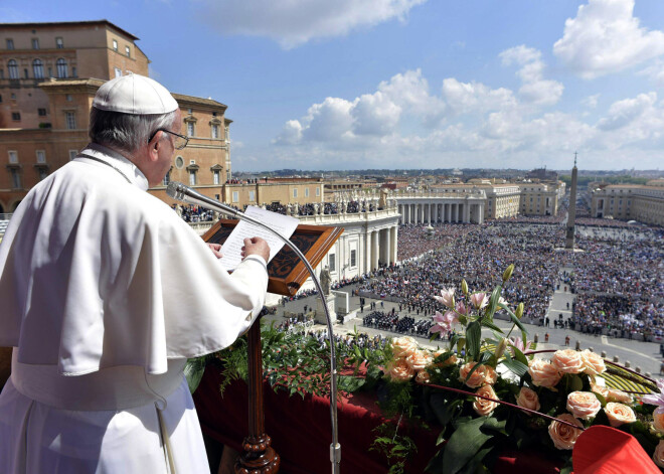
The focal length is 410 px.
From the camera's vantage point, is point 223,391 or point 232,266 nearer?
point 232,266

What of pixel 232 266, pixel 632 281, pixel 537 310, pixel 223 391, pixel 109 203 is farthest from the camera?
pixel 632 281

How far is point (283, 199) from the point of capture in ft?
129

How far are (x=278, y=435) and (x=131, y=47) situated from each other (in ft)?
113

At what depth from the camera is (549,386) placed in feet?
8.66

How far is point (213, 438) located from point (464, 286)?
115 inches

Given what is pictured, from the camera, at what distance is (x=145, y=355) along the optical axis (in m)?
1.63

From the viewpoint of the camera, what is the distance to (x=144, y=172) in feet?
6.38

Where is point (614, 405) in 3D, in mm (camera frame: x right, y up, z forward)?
(1669, -993, 2398)

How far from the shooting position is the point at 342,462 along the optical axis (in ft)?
11.3

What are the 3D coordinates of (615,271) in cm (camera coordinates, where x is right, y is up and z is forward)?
(2706, -327, 3875)

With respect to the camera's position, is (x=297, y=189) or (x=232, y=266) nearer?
(x=232, y=266)

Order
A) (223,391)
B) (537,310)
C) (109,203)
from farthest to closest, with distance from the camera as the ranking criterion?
1. (537,310)
2. (223,391)
3. (109,203)

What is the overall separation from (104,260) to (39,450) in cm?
94

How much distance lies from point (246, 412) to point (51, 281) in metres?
2.74

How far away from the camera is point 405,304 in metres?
27.5

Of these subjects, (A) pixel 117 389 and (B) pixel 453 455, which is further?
(B) pixel 453 455

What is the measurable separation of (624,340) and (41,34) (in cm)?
4186

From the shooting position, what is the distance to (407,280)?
34.1 meters

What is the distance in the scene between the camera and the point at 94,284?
154 centimetres

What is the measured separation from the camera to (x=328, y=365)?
12.3ft

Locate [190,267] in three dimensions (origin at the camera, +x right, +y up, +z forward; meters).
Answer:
(-0.57, -0.12, 1.64)

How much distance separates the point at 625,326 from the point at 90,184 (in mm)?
28643
